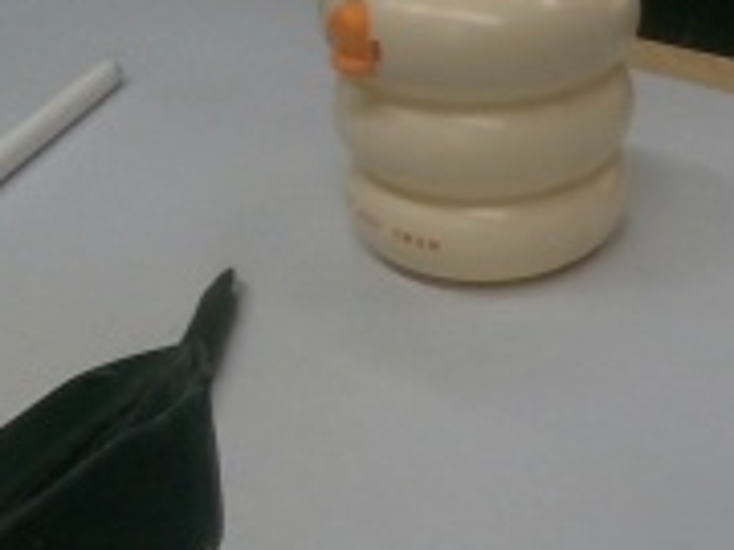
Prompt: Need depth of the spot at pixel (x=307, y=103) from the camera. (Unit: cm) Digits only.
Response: 45.1

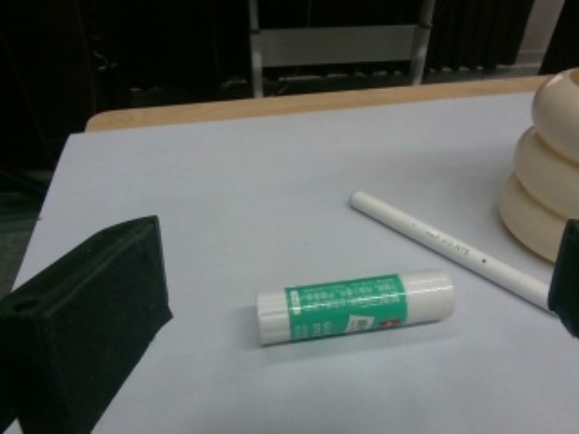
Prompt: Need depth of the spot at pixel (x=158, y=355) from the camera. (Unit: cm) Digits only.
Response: 19.0

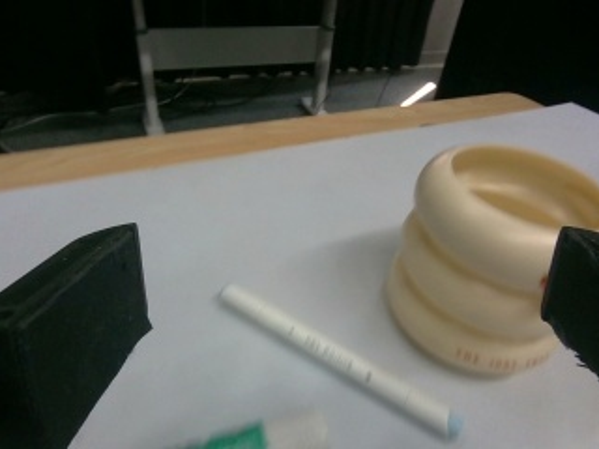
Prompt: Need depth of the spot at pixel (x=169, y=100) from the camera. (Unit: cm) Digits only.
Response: 192.4

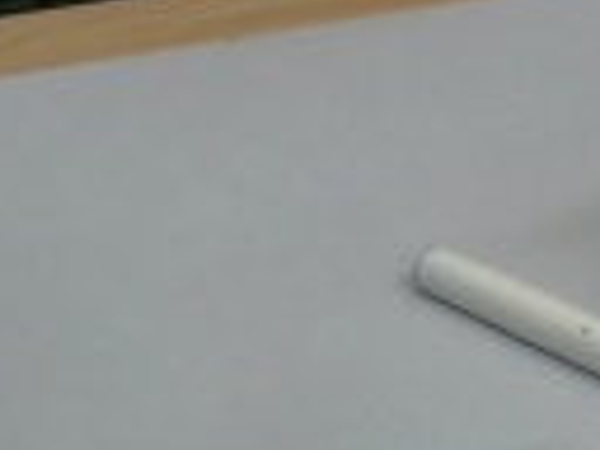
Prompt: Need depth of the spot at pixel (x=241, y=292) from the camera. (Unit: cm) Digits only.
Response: 28.0

